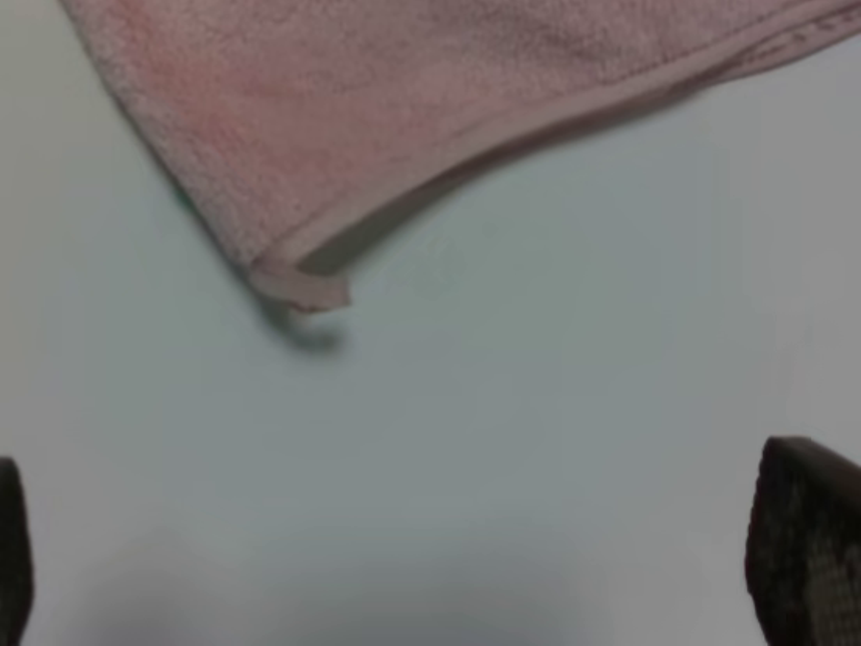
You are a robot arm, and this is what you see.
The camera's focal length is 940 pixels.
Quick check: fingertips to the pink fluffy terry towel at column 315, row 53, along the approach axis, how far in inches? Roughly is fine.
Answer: 5 inches.
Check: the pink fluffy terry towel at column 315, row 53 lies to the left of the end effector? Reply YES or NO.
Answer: YES.
